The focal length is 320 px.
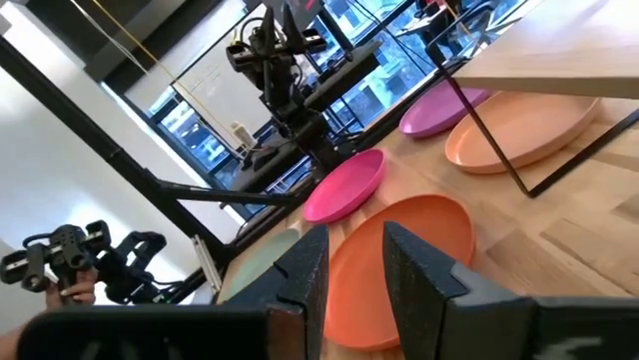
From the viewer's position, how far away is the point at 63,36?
9.796 ft

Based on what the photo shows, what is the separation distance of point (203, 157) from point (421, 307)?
12.221ft

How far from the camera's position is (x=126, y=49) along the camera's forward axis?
3.09m

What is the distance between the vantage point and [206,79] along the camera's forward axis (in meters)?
3.24

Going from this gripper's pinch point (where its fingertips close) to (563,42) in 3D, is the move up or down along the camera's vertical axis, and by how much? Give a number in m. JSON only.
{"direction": "up", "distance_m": 0.104}

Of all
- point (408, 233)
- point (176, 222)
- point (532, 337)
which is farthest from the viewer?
point (176, 222)

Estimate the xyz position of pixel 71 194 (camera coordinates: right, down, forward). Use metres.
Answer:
(-1.967, 0.100, 2.476)

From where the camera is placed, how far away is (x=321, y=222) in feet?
1.89

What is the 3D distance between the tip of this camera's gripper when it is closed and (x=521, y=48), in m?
0.21

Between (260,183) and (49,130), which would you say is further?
(49,130)

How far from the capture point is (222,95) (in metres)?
3.29

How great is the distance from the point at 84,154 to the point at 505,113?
3.21 m

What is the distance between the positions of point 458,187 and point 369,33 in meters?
3.42

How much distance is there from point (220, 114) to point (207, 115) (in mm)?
138

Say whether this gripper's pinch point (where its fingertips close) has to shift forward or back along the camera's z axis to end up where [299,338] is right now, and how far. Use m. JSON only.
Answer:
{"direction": "back", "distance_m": 0.060}

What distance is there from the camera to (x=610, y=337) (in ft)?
0.12

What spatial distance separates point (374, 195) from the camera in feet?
1.82

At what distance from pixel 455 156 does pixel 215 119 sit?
3.25m

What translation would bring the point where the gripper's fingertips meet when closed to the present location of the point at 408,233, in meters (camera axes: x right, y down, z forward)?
(0.014, -0.003, -0.016)

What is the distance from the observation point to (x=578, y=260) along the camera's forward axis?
0.801ft

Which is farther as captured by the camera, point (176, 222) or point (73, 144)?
point (73, 144)

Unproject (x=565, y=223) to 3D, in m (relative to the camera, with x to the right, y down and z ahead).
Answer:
(0.207, 0.036, 0.276)

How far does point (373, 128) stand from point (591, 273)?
1.921ft

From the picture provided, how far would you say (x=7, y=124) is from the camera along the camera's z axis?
94.47 inches

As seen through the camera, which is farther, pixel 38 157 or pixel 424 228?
pixel 38 157

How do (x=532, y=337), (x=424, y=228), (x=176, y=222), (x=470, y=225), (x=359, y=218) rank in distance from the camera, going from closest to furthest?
(x=532, y=337) → (x=470, y=225) → (x=424, y=228) → (x=359, y=218) → (x=176, y=222)

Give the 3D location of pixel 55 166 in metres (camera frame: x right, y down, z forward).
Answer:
(-2.105, -0.117, 2.493)
